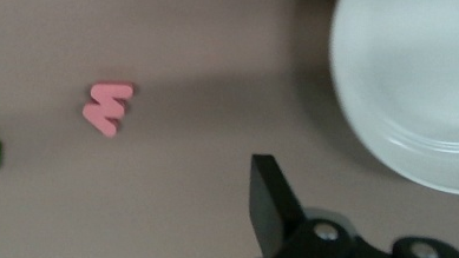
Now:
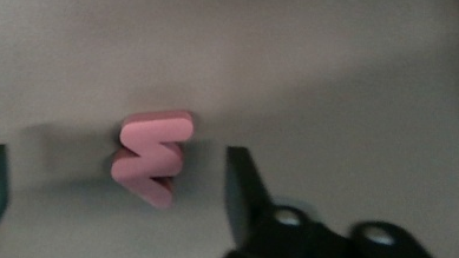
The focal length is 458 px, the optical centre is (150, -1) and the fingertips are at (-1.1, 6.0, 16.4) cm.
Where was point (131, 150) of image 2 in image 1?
[95, 100]
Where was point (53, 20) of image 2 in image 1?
[60, 20]
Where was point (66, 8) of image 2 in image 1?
[69, 14]
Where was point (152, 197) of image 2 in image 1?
[104, 128]
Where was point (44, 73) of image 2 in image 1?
[50, 51]
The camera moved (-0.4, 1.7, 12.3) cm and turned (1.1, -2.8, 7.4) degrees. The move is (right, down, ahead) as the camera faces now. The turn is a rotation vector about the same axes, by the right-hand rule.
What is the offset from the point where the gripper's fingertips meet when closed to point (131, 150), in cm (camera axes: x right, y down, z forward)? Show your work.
In image 1: (95, 100)
Lens distortion: small
With the camera's turn undone = (95, 100) rotated by (-1.1, 2.8, -7.4) degrees = (131, 114)
Parallax in y = 114 - 150 = -36 px
Pixels from centre = 114 - (-1) = 115 px
Depth = (focal length * move down - pixels from centre * move ahead) / parallax = (458 * 1.7 - 115 * 12.3) / (-36) = (778.6 - 1414.5) / (-36) = -635.9 / (-36) = 17.7 cm
Right of the camera = (x - centre x) * depth / focal length = (131 - 150) * 17.7 / 458 = -0.7 cm
Down from the camera = (y - centre y) * depth / focal length = (150 - (-1)) * 17.7 / 458 = 5.8 cm
Offset = (right, down, depth) - fingertips = (-0.7, 5.8, 17.7) - (-1.1, 6.0, 16.4) = (0.4, -0.2, 1.3) cm
Would the fingertips close on that exact spot? maybe
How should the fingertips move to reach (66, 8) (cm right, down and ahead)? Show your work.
In image 1: (69, 14)
Lens distortion: small
With the camera's turn undone = (69, 14) rotated by (-1.1, 2.8, -7.4) degrees = (95, 31)
Parallax in x = 95 - 66 = 29 px
Pixels from centre = 95 - 150 = -55 px
Depth = (focal length * move right - pixels from centre * move ahead) / parallax = (458 * (-0.4) - (-55) * 12.3) / 29 = (-183.2 - (-676.5)) / 29 = 493.3 / 29 = 17.0 cm
Right of the camera = (x - centre x) * depth / focal length = (66 - 150) * 17.0 / 458 = -3.1 cm
Down from the camera = (y - centre y) * depth / focal length = (8 - (-1)) * 17.0 / 458 = 0.3 cm
Offset = (right, down, depth) - fingertips = (-3.1, 0.3, 17.0) - (-1.1, 6.0, 16.4) = (-2.0, -5.7, 0.6) cm
Would the fingertips close on that exact spot? no
